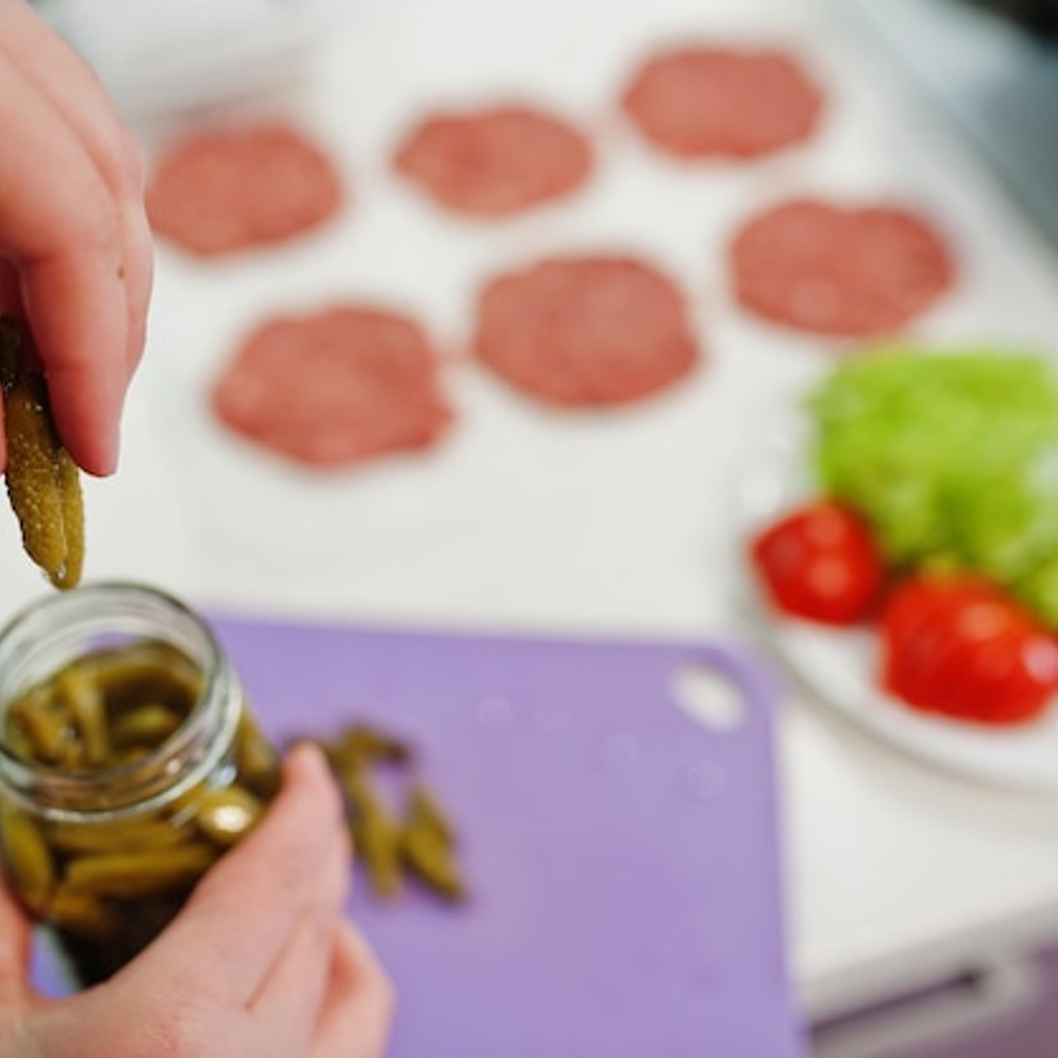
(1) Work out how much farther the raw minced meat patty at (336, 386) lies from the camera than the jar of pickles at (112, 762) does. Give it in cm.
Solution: Approx. 33.9 cm
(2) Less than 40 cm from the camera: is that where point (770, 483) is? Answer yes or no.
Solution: No
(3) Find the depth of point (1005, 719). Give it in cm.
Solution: Approx. 74.9 cm
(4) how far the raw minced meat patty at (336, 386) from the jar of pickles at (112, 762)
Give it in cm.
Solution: Approx. 36.0 cm
